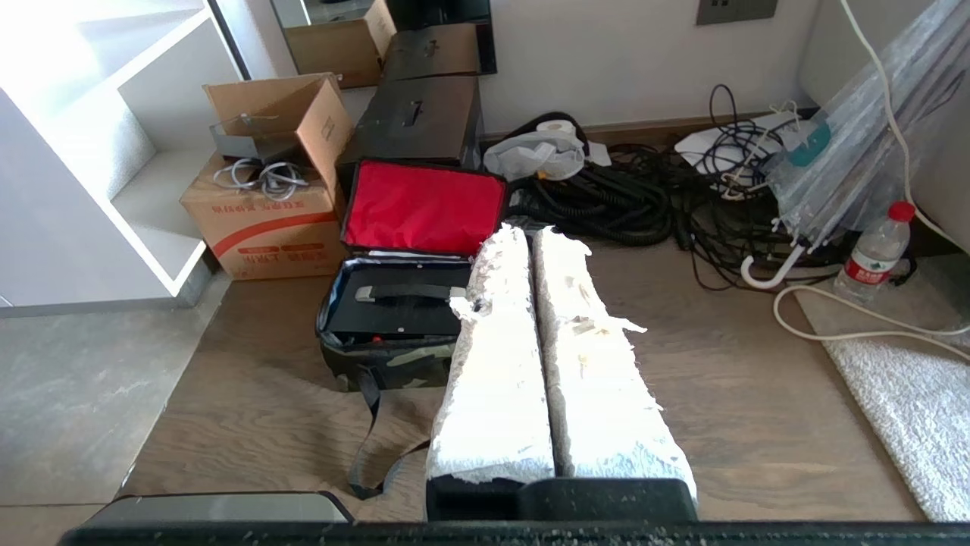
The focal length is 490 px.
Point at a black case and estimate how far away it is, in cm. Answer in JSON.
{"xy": [389, 327], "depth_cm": 79.7}
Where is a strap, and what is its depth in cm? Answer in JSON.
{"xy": [365, 491], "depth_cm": 75.1}
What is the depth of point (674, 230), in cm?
108.8
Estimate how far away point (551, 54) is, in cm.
119.7
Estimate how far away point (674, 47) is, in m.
1.180
